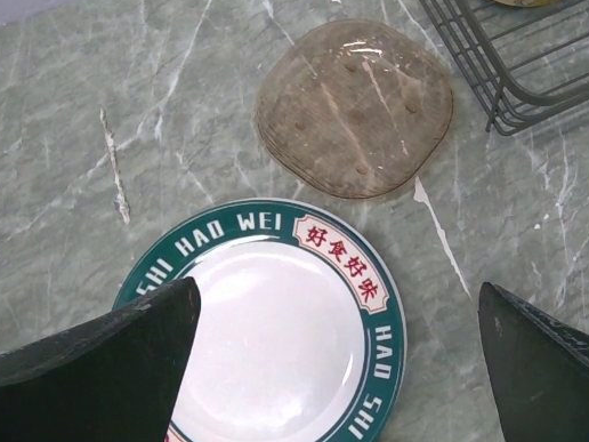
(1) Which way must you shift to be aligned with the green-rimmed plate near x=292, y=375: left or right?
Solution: left
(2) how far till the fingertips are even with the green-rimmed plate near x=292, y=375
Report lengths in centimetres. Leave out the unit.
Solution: 5.7
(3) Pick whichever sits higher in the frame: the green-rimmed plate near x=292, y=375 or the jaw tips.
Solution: the jaw tips
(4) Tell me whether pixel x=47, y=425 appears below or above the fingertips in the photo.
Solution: below
